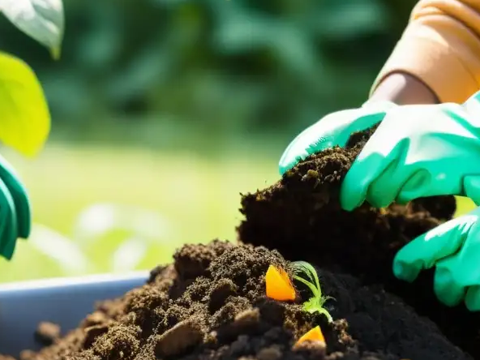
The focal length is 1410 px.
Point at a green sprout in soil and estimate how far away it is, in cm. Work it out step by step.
Location: (313, 286)
Edges: (298, 261), (328, 321)
Size in pixels = √((328 - 298)² + (321 - 261)²) = 67 px
Physical size ≈ 5.6 cm
Distance = focal length · physical size / size in pixels = 1410 · 5.6 / 67 = 117.9 cm
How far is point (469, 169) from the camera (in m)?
1.284
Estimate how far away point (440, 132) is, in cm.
129.0
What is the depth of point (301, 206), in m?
1.290
